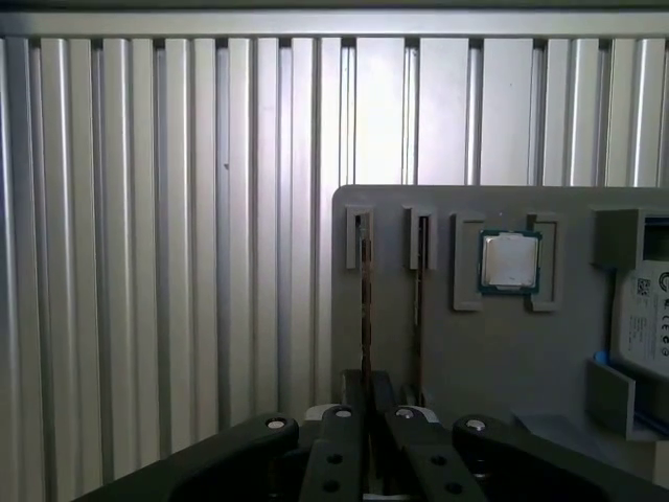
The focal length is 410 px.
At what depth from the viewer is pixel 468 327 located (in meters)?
0.256

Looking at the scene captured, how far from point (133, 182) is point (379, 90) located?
16.6 centimetres

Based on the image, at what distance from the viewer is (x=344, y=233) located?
9.95 inches

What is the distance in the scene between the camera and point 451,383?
258 millimetres

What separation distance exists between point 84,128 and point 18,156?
47 mm

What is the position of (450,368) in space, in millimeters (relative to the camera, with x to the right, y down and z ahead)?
(72, 71, 258)

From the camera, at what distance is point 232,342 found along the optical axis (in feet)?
0.874

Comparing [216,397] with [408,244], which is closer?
[408,244]

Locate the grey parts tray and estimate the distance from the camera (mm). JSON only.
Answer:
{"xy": [503, 357], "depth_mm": 257}

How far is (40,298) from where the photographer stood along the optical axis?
0.270m

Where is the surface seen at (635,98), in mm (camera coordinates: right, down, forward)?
(185, -96, 251)

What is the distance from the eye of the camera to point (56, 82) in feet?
0.850

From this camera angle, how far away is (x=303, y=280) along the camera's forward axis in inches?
10.35

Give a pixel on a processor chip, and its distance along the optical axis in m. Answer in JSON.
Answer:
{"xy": [509, 259], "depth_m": 0.241}

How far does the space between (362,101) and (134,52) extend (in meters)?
0.147

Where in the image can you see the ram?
[363, 282]

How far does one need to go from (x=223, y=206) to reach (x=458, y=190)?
147mm

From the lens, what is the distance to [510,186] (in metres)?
0.251

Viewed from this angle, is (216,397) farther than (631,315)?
Yes
